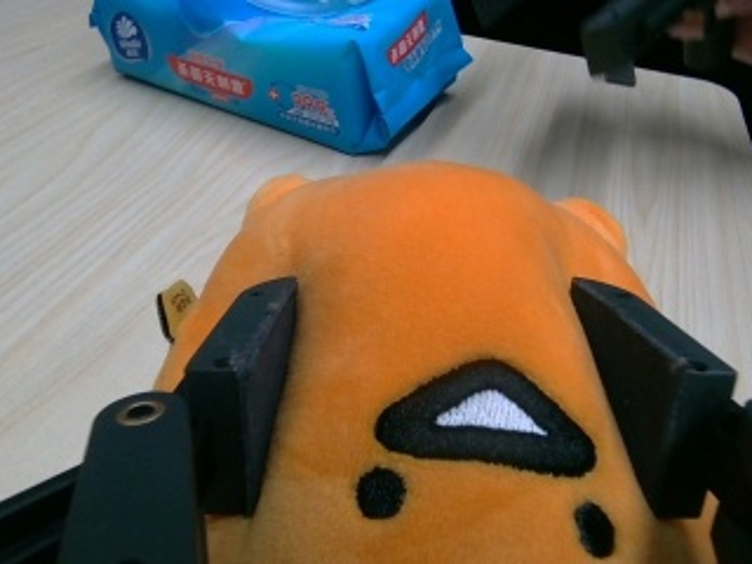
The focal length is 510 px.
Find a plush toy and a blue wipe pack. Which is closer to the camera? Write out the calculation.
Plush toy: pixel (447, 461), depth ≈ 7.3 cm
Blue wipe pack: pixel (330, 69), depth ≈ 25.0 cm
Depths: 7.3 < 25.0
Answer: plush toy
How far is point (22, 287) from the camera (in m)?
0.20
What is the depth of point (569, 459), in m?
0.07
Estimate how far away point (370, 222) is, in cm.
9.6
